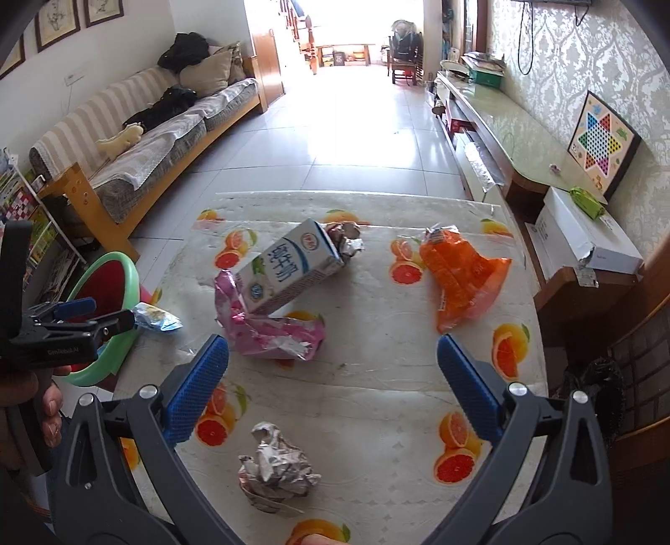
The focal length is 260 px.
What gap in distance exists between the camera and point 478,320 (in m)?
0.259

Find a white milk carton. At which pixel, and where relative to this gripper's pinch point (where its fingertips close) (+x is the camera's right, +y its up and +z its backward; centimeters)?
[289, 264], offset (-4.5, 3.5, -12.4)

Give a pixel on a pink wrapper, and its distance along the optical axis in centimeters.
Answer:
(272, 331), 24.9 centimeters

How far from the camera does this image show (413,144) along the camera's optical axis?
1430mm

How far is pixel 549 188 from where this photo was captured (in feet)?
1.603

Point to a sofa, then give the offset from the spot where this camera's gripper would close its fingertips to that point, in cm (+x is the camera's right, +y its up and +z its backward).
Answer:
[159, 130], offset (-102.8, 81.5, -98.5)

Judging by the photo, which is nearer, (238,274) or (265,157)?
(238,274)

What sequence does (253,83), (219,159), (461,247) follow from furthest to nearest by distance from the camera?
(253,83) → (219,159) → (461,247)

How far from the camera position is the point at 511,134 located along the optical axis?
0.683 meters

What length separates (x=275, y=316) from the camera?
290 mm

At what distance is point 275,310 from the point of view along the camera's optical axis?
0.285 meters

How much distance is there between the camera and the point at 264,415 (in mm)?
218

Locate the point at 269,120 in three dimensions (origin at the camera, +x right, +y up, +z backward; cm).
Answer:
(-54.6, 121.6, -191.6)

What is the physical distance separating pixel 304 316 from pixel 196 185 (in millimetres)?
1420

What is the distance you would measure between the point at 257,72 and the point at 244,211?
221.2cm

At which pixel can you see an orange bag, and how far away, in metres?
(456,273), 0.255 metres

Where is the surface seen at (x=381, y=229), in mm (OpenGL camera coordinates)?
(69, 48, -362)

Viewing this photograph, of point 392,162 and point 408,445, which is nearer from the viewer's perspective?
point 408,445

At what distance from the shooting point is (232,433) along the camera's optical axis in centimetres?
20.5

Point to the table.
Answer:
[376, 377]

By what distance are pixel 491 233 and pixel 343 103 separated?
221.0 centimetres

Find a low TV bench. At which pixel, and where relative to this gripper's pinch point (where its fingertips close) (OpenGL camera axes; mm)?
(502, 122), offset (678, 601, -627)

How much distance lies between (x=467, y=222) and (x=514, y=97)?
55.47 inches
